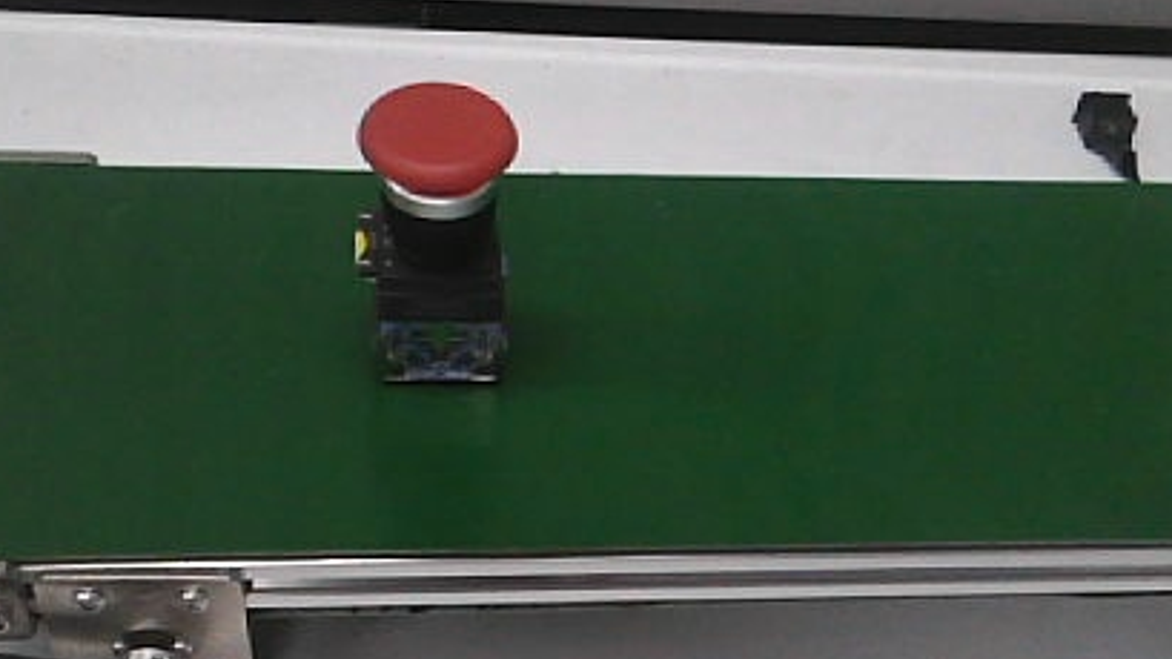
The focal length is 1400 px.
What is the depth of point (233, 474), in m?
0.36
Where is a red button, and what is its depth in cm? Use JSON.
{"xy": [442, 141], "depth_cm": 33.3}
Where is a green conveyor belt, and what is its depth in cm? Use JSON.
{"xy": [35, 359], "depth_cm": 37.9}
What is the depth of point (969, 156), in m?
0.58
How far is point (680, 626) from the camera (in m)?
0.43
